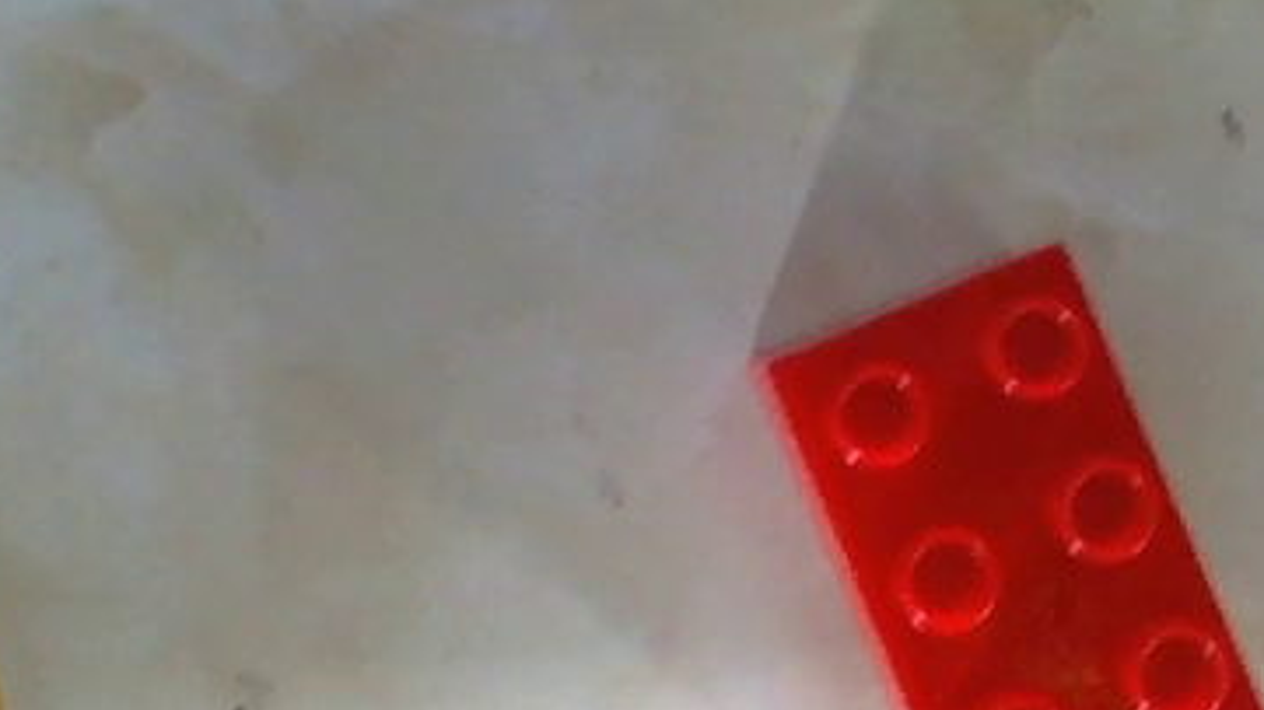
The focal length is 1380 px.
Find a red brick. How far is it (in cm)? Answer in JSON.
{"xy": [1041, 624], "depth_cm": 12.5}
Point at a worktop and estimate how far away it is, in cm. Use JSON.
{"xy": [274, 197], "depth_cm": 14.8}
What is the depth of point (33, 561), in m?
0.14
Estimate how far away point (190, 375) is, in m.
0.14
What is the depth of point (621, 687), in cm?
14.4
